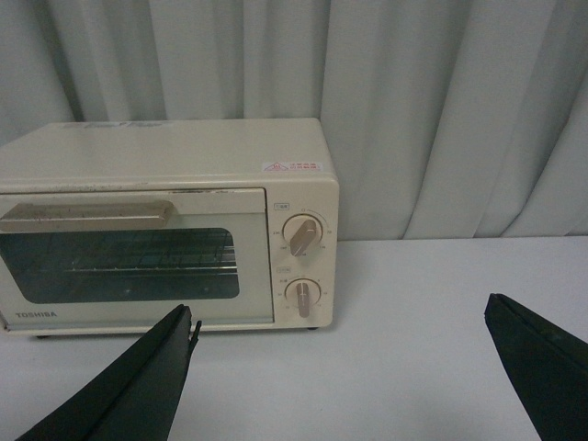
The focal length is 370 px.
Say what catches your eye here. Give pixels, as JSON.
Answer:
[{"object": "oven", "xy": [165, 235]}]

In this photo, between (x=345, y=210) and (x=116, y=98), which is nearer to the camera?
(x=116, y=98)

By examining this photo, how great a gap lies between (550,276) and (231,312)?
1.491 ft

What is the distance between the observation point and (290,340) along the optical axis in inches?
16.54

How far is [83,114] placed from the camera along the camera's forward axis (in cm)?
48.9

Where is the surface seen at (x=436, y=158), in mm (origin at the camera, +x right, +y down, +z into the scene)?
(190, -89, 488)

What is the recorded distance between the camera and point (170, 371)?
3.36 inches

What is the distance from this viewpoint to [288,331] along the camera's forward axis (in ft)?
1.417

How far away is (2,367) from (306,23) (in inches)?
19.91

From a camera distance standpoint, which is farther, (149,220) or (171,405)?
(149,220)

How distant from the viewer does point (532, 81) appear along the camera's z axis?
0.445 m

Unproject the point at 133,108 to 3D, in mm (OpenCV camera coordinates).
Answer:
(-208, -150, 469)

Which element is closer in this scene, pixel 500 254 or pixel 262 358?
pixel 262 358

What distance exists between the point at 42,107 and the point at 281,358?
428 millimetres

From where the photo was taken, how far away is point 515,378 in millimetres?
89

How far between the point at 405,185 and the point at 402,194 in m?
0.016

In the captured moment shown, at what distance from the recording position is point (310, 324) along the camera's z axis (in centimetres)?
40.7

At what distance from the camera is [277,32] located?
0.419 m
